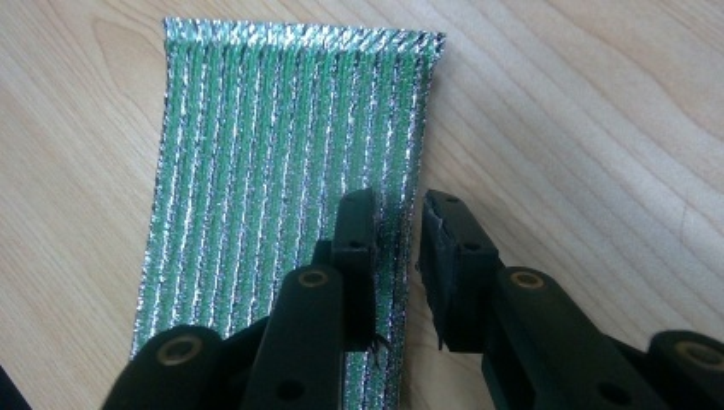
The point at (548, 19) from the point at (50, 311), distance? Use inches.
Approximately 8 inches.
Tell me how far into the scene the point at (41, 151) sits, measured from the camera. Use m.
0.15 metres from the camera.
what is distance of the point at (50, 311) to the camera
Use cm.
The point at (50, 311) sits about 15 centimetres away.
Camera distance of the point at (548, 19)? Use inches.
About 5 inches from the camera.
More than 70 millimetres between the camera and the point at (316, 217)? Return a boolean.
true
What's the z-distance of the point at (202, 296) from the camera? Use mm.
About 118 millimetres from the camera.
